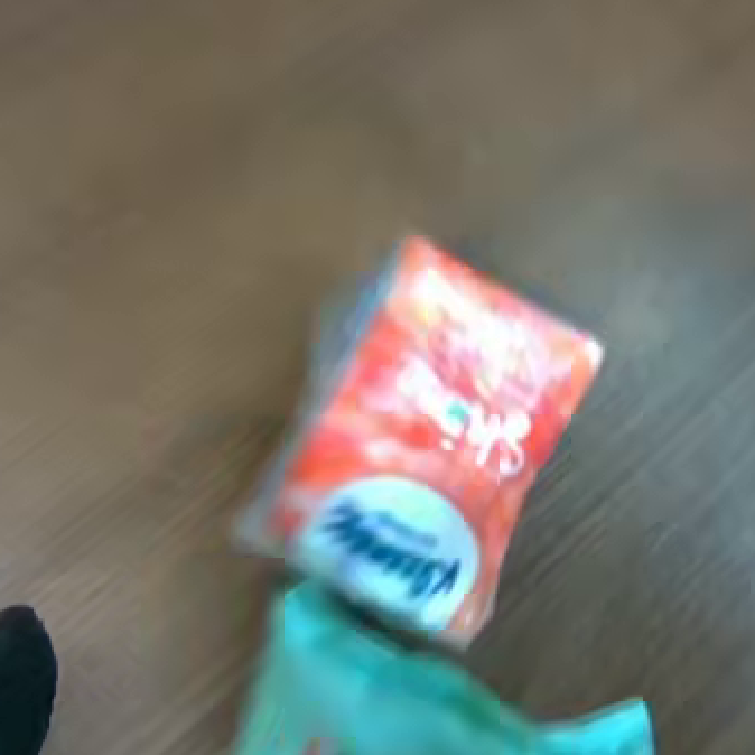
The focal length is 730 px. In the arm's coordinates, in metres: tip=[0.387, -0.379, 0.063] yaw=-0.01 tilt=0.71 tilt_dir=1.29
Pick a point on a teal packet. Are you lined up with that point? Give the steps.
Teal packet: pixel (429, 713)
Going straight down, the gripper lands at: (367, 613)
Error right in the picture ≈ 0.011 m
Error up in the picture ≈ -0.017 m
Picture right, in the arm's axes = (cos(yaw), sin(yaw)) = (cos(-0.01), sin(-0.01)) = (1.000, -0.010)
Picture up, in the arm's axes = (-sin(yaw), cos(yaw)) = (0.010, 1.000)
Move = error right × picture right + error up × picture up = 0.011 × (1.000, -0.010) + (-0.017) × (0.010, 1.000) = (0.011, -0.017) m
Target = tip + move = (0.387, -0.379) + (0.011, -0.017) = (0.398, -0.396) m
Length of the move = √(0.011² + (-0.017)²) = 0.02025 m
Lined up (within 0.02 m)? 0.02025 ≥ 0.02, so no
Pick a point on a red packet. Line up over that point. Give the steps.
Red packet: pixel (429, 442)
Going straight down, the gripper lands at: (367, 613)
Error right in the picture ≈ 0.011 m
Error up in the picture ≈ 0.034 m
Picture right, in the arm's axes = (cos(yaw), sin(yaw)) = (cos(-0.01), sin(-0.01)) = (1.000, -0.010)
Picture up, in the arm's axes = (-sin(yaw), cos(yaw)) = (0.010, 1.000)
Move = error right × picture right + error up × picture up = 0.011 × (1.000, -0.010) + 0.034 × (0.010, 1.000) = (0.011, 0.034) m
Target = tip + move = (0.387, -0.379) + (0.011, 0.034) = (0.398, -0.345) m
Length of the move = √(0.011² + 0.034²) = 0.036 m
Lined up to begin with (within 0.02 m)? 0.036 ≥ 0.02, so no
